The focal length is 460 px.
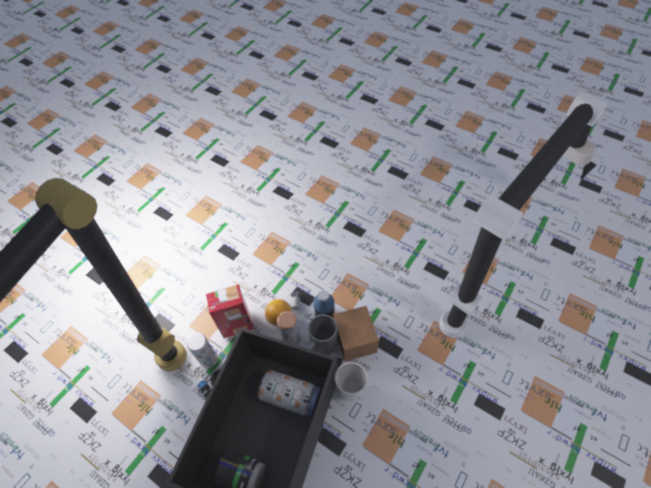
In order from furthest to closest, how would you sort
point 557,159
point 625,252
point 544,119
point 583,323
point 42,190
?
point 544,119 → point 625,252 → point 583,323 → point 557,159 → point 42,190

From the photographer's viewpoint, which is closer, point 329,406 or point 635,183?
point 329,406

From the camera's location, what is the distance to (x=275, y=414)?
3.968 ft

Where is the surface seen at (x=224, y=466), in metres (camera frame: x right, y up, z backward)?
(-0.235, -0.517, -1.061)

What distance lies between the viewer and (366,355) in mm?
1287

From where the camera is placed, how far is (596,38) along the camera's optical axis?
2.097m

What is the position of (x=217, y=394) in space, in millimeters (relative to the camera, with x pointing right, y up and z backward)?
(-263, -368, -1114)

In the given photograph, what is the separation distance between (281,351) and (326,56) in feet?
4.771

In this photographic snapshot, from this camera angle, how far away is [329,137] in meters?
1.792

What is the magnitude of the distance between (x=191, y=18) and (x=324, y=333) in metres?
1.838

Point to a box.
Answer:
(229, 311)

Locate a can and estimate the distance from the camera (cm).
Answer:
[289,328], 120.7 cm

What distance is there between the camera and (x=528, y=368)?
1257 millimetres

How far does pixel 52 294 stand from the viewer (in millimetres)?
1441

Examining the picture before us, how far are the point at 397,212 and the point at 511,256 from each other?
0.393m

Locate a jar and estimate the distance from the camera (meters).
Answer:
[289, 393], 1.160 meters

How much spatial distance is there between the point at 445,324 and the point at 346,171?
2.254 feet

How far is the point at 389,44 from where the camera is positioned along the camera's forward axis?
83.74 inches

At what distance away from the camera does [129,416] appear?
1.222m

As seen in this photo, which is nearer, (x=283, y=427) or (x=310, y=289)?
(x=283, y=427)
